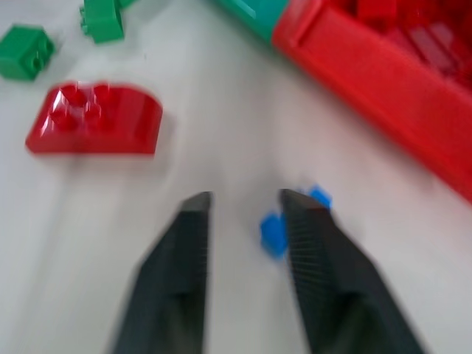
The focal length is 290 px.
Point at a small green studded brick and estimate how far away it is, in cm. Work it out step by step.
Pixel: (26, 48)
Endpoints: (25, 79), (28, 25)
Size in the image = √((28 − 25)² + (79 − 25)²) = 54 px
True size ≈ 3.4 cm
Distance = focal length × true size / size in the image = 290 × 3.4 / 54 = 18.3 cm
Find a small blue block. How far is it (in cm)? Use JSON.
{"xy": [273, 230], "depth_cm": 11.1}
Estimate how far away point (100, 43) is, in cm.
19.9
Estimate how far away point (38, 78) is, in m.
0.182
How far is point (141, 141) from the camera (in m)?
0.143
